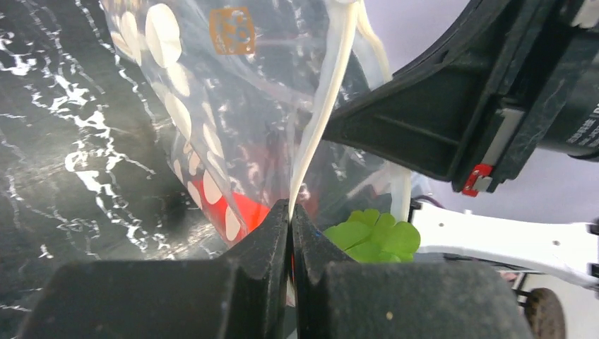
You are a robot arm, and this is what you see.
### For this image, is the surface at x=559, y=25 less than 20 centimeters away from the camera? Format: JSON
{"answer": true}

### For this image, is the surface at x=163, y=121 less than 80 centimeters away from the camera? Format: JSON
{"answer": true}

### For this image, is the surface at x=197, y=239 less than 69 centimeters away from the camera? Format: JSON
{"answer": true}

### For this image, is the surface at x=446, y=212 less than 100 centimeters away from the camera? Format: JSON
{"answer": true}

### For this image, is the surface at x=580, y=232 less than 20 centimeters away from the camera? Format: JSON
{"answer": false}

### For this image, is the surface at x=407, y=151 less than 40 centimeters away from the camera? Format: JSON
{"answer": true}

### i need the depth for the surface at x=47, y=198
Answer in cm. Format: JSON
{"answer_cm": 31.8}

